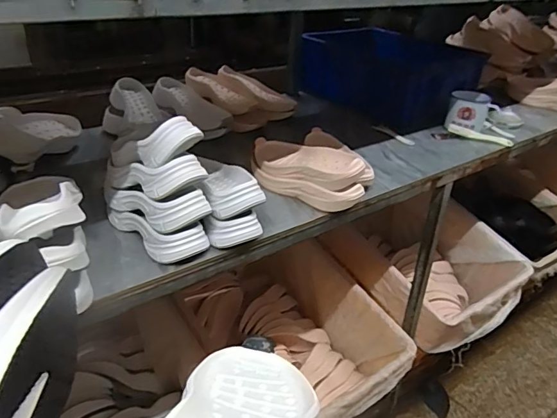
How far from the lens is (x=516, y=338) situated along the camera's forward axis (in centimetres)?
190.8

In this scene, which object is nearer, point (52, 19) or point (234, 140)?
point (52, 19)

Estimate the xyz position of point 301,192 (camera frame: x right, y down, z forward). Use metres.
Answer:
(0.043, -0.031, 0.863)

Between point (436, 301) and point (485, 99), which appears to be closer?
point (485, 99)

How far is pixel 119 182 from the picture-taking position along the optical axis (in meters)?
0.740

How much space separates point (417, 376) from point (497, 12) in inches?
64.04

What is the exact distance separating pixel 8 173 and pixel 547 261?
5.219 feet

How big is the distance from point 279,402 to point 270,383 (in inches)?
1.44

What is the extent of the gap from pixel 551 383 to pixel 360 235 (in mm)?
892

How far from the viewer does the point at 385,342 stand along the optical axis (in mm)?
1228

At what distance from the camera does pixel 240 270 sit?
1646 mm

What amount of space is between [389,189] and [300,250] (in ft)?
2.508

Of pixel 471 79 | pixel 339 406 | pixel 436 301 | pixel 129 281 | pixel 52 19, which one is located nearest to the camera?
pixel 52 19

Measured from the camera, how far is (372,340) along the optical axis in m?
1.265

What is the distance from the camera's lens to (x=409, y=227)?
1.846 meters

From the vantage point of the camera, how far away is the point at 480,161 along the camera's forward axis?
1.114 m

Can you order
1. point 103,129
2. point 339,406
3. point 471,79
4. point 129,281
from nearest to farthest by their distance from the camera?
point 129,281 < point 339,406 < point 103,129 < point 471,79

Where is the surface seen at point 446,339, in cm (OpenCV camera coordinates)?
(48.4, 37.6, 131.7)

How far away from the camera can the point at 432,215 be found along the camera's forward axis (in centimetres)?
112.3

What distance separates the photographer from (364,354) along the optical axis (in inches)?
51.17

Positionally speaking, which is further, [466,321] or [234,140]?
[466,321]

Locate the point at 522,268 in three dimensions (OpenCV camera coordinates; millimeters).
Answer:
(810, 199, 1516)

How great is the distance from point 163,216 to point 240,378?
0.326 metres
